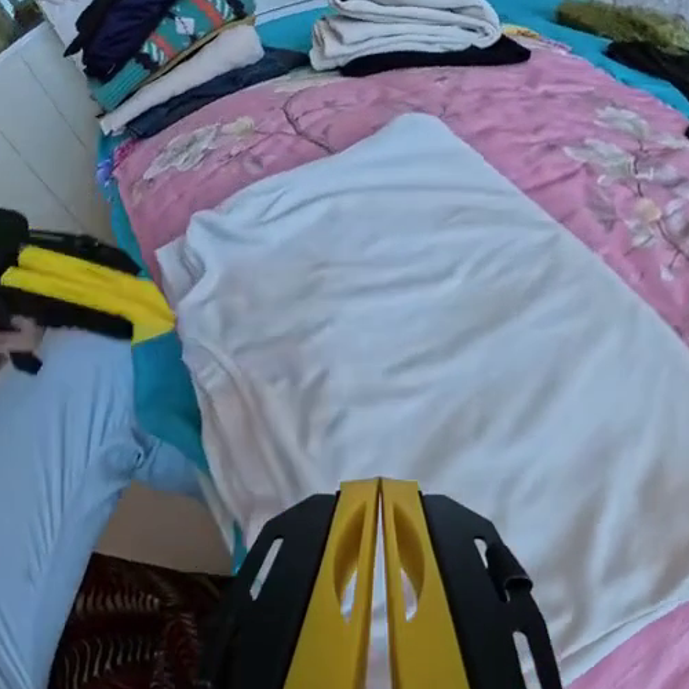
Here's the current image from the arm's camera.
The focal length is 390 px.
sensor-to-spot at (627, 432) distance: 20.5 cm
the spot at (627, 432) → the spot at (426, 681) length: 23.3 cm
the spot at (539, 254) camera range: 30.3 cm
deeper object, the spot at (426, 681) vs the spot at (274, 218): the spot at (274, 218)
the spot at (274, 218) distance from the spot at (630, 186): 38.5 cm
the spot at (539, 254) / the spot at (571, 436) distance: 16.1 cm
the spot at (630, 186) or the spot at (571, 436) farther away: the spot at (630, 186)
